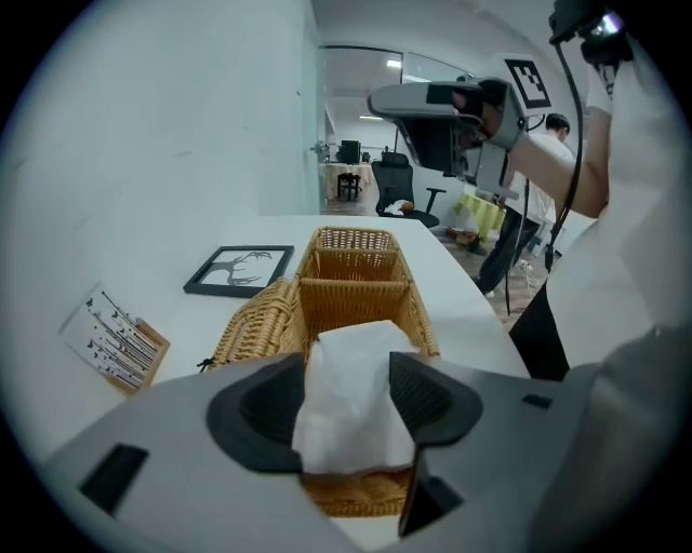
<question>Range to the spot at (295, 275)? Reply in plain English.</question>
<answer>Approximately 17.0 centimetres.</answer>
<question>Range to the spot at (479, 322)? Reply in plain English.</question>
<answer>Approximately 21.6 centimetres.</answer>
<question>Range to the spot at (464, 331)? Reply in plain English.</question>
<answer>Approximately 20.6 centimetres.</answer>
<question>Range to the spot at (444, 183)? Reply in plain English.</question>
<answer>Approximately 166.3 centimetres.</answer>
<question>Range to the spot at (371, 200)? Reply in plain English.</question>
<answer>Approximately 284.7 centimetres.</answer>
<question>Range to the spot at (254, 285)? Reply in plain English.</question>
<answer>Approximately 25.8 centimetres.</answer>
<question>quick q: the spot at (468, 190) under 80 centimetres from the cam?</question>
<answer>Nope.</answer>
